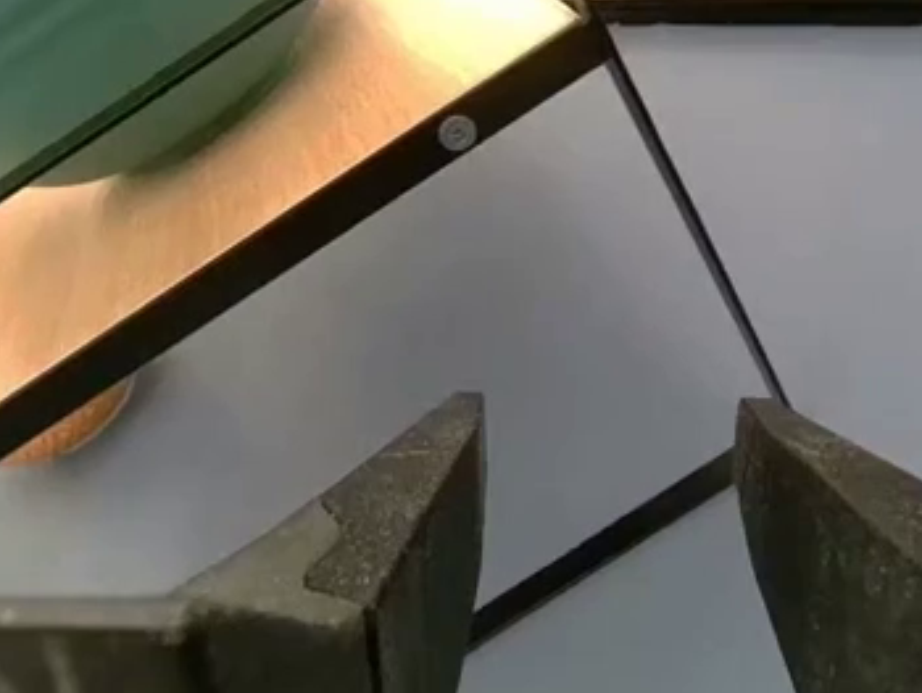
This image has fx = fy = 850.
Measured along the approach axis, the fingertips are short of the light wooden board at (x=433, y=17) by 14.0 centimeters.
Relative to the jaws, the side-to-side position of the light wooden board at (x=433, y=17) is 3.9 centimeters left.
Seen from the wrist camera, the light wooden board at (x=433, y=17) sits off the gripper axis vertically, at 4.3 centimeters up.
